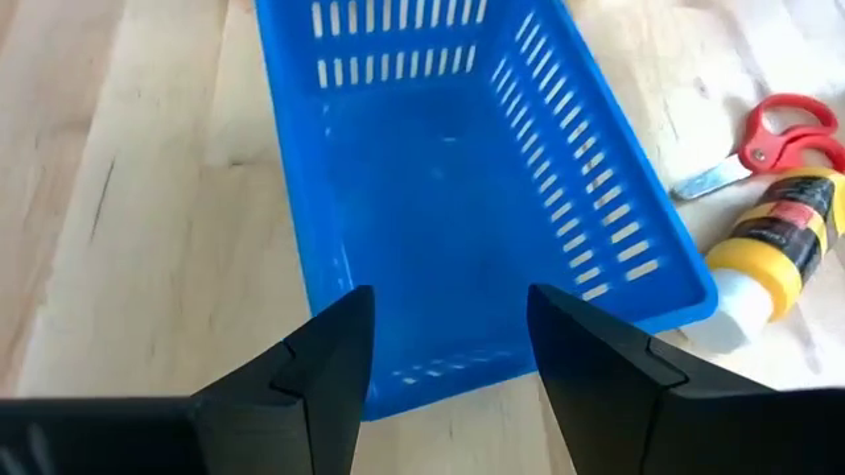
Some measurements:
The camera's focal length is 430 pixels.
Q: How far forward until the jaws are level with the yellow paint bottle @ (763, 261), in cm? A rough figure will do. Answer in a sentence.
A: Along where the gripper points, the separation between its tips and the yellow paint bottle @ (763, 261) is 5 centimetres.
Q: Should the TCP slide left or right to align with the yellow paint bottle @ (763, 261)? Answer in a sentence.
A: Relative to the end effector, the yellow paint bottle @ (763, 261) falls on the right.
